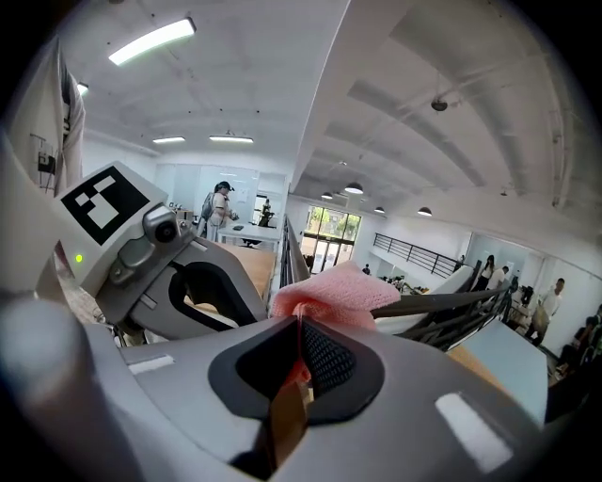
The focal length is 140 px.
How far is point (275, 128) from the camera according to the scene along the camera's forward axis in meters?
3.56

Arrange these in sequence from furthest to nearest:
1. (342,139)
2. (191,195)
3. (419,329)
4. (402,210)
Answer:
(402,210) → (191,195) → (342,139) → (419,329)

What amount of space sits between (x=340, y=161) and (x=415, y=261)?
553.0 cm

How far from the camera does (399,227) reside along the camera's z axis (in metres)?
6.69

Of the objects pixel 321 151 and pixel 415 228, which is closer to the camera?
pixel 321 151

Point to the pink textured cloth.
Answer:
(344,291)

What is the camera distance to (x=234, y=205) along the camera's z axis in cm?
464.1

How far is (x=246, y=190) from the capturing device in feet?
15.04

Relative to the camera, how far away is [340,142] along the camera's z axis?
12.094 feet

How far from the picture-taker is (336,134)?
339.3 cm

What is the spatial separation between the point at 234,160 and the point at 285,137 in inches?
76.04

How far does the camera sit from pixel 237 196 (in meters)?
4.58

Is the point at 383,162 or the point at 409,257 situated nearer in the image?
the point at 383,162

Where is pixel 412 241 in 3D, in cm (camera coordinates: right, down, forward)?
(541.4, -17.3, 583.6)

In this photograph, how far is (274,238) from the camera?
230.6 cm

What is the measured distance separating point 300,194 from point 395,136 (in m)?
5.02

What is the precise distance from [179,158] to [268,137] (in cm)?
361.4

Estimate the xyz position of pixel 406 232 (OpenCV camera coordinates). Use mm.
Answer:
(5371, -608, 6193)
